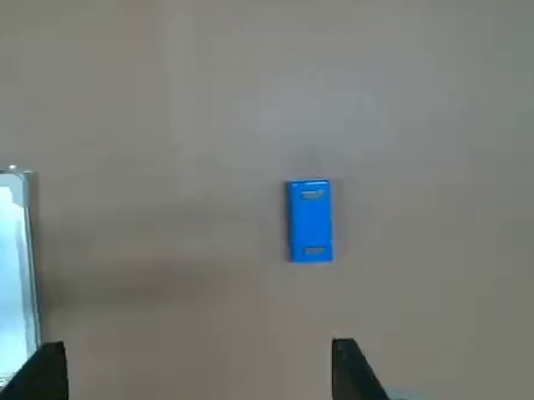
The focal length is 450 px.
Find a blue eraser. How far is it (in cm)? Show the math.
Location: (310, 195)
Edges: (308, 180), (311, 262)
Size in pixels = √((311 − 308)² + (262 − 180)²) = 82 px
Actual size ≈ 10.8 cm
Depth = focal length × actual size / size in pixels = 450 × 10.8 / 82 = 59.3 cm
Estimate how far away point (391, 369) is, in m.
0.62
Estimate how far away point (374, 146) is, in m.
0.60
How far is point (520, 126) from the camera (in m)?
0.60
